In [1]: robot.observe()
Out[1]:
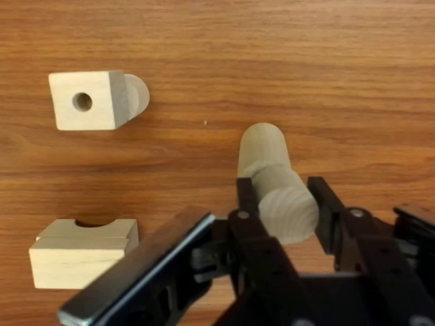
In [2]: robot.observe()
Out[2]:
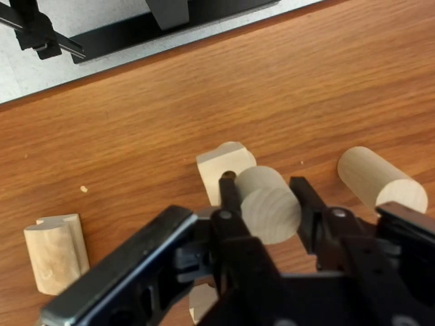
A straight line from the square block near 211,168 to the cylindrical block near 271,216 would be 0.06 m long.
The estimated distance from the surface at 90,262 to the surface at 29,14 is 0.22 m.
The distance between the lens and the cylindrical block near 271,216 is 0.15 m.
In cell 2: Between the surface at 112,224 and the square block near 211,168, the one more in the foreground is the square block near 211,168.
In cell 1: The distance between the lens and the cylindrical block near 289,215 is 0.15 m.
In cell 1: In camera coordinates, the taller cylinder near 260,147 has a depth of 0.20 m.
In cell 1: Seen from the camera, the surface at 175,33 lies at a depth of 0.22 m.
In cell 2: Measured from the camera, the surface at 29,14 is 0.29 m away.
